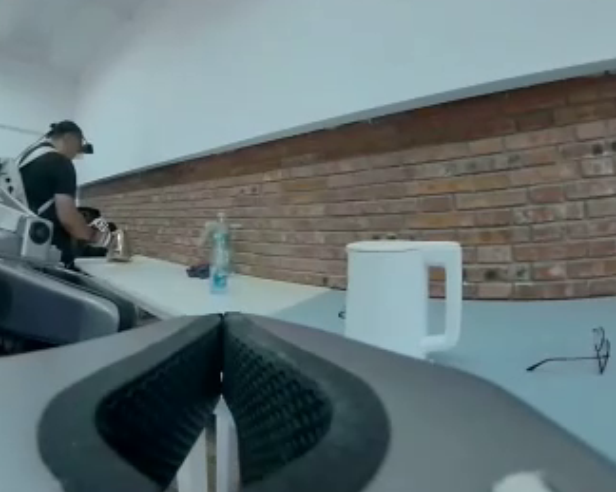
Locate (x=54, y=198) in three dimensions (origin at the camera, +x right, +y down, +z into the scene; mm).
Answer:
(-1324, -186, 1126)

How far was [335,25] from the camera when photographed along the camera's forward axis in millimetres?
964

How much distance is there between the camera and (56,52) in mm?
2029

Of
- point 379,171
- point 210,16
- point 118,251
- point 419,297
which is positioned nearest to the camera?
point 419,297

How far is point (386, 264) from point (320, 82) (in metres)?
0.864

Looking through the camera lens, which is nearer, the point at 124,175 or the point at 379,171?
the point at 379,171

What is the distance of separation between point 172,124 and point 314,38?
105.1cm

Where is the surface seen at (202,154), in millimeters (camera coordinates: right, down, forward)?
(-577, -499, 1458)

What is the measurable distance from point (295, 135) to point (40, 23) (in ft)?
10.350

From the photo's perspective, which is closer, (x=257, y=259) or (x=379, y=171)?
(x=379, y=171)

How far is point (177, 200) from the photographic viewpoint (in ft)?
5.749

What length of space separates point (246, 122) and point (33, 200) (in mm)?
1230

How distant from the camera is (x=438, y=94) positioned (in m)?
0.841

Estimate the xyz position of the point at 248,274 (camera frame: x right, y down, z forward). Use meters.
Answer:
(-0.296, 0.150, 1.457)

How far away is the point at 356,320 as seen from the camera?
0.521m

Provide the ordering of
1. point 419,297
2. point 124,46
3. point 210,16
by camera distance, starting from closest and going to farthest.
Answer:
point 419,297, point 210,16, point 124,46

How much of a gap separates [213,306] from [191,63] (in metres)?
1.465

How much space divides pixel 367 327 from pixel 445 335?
4.98 inches

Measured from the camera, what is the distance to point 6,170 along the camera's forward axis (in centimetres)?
85.2

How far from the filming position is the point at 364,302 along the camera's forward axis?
511 mm

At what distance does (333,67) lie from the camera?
39.24 inches

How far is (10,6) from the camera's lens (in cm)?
112.8

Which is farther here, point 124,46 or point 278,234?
point 124,46
